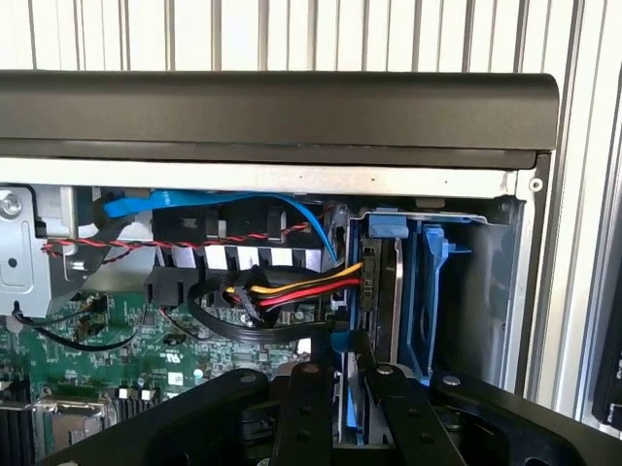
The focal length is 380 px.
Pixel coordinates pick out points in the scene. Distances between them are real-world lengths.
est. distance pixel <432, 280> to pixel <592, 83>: 23.6 cm.
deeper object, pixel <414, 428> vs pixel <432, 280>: Pixel <432, 280>.
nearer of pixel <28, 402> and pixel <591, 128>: Pixel <591, 128>.
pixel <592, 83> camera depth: 29.7 cm.
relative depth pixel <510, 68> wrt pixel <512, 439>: 21.5 cm.
